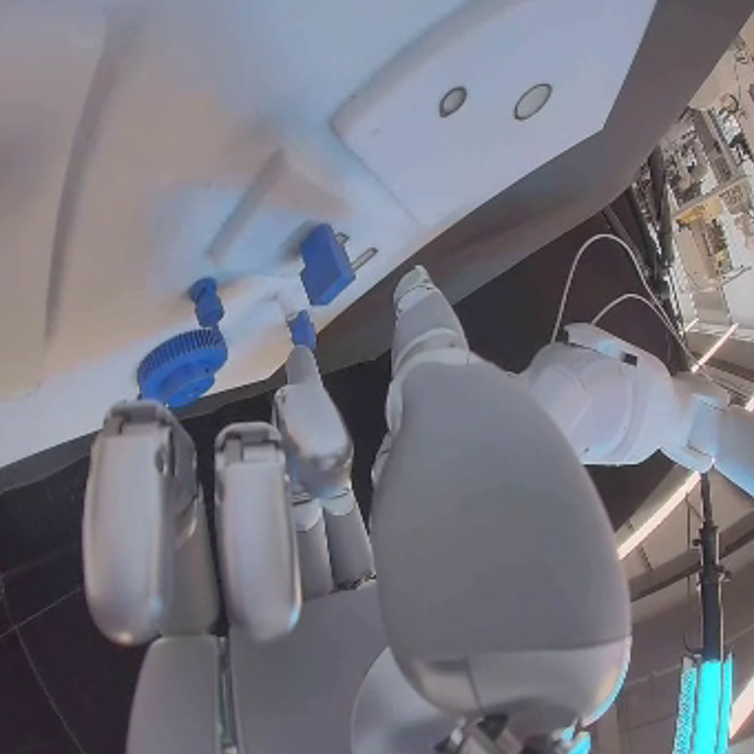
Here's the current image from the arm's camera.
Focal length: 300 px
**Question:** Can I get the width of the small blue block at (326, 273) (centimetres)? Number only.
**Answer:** 2.2

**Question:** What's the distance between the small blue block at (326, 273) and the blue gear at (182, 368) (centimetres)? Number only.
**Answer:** 10.2

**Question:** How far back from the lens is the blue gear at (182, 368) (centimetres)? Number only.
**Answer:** 15.3

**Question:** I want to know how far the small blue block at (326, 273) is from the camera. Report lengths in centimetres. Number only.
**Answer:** 12.6

